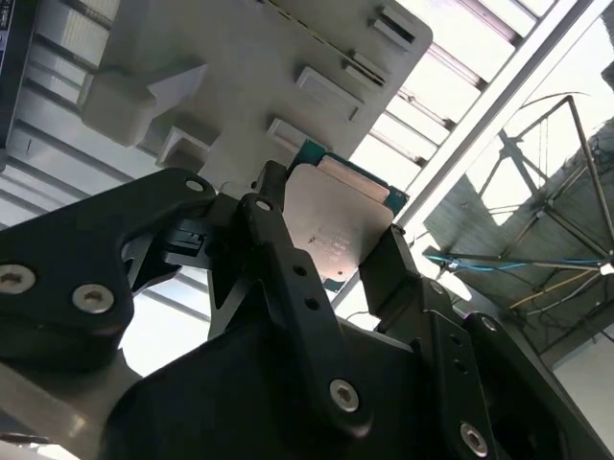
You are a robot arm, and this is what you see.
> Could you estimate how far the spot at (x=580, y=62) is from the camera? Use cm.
About 107.2cm
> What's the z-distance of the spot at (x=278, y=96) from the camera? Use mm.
About 317mm
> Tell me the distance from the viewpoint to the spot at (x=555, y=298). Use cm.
About 144.8cm
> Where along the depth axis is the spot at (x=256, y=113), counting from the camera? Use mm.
About 324mm
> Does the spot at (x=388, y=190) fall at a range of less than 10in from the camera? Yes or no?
Yes
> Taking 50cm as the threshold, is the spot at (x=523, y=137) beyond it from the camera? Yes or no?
Yes
